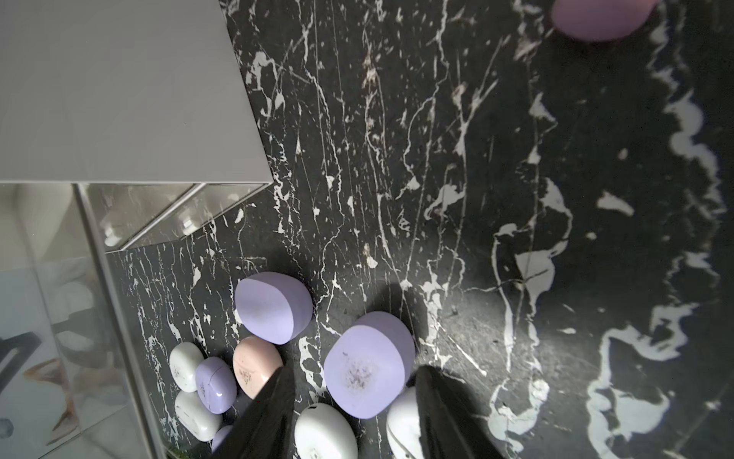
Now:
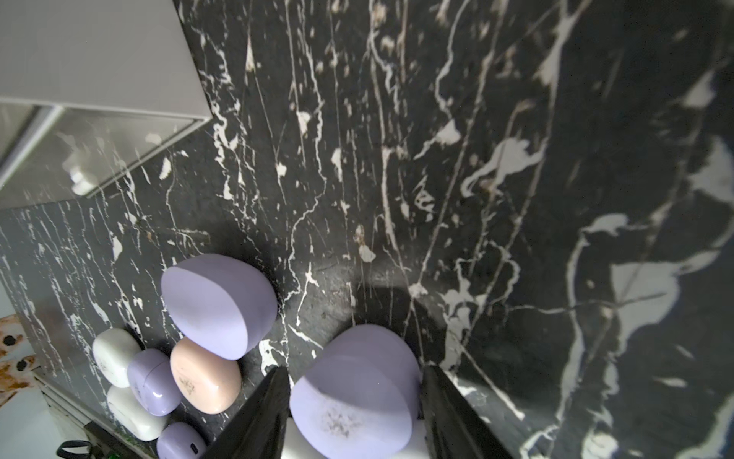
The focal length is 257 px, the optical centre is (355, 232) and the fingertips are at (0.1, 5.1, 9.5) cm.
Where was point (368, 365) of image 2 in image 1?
[377, 331]
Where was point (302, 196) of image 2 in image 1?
[330, 227]
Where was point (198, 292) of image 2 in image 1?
[262, 294]
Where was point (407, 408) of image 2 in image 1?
[403, 364]
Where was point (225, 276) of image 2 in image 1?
[280, 283]
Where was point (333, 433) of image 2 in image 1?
[353, 387]
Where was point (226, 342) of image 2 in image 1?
[278, 329]
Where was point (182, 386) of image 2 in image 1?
[240, 377]
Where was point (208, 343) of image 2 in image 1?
[265, 334]
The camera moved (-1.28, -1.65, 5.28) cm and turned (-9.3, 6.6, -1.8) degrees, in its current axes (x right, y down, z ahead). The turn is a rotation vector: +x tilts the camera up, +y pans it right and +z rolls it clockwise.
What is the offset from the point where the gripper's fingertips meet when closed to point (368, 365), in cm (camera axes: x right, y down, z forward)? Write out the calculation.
Match in image 1: (377, 331)
Lens distortion: small
With the camera's turn undone = (377, 331) rotated by (9.3, -6.6, 1.8) degrees = (345, 285)
Disparity in y = 285 - 365 = -80 px
Pixels from centre = 285 - 232 = 53 px
Depth = (focal length * move down - pixels from centre * move ahead) / disparity = (257 * (-1.65) - 53 * 5.28) / (-80) = (-424.05 - 279.84) / (-80) = -703.89 / (-80) = 8.8 cm
Right of the camera: about 0.4 cm
Down from the camera: about 4.3 cm
From the fingertips = (right, down, depth) - fingertips = (0.4, 4.3, 8.8) - (0.1, 5.1, 9.5) = (0.3, -0.8, -0.7) cm
Between the fingers? maybe
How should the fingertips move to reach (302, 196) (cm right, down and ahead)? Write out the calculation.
Match in image 1: (330, 227)
Lens distortion: small, but non-square pixels can throw off triangulation
Depth by eye: about 10.9 cm
Right of the camera = (x - centre x) * depth / focal length = (302 - 355) * 10.9 / 257 = -2.2 cm
Down from the camera = (y - centre y) * depth / focal length = (196 - 232) * 10.9 / 257 = -1.5 cm
From the fingertips = (right, down, depth) - fingertips = (-2.2, -1.5, 10.9) - (0.1, 5.1, 9.5) = (-2.3, -6.6, 1.4) cm
Between the fingers? no
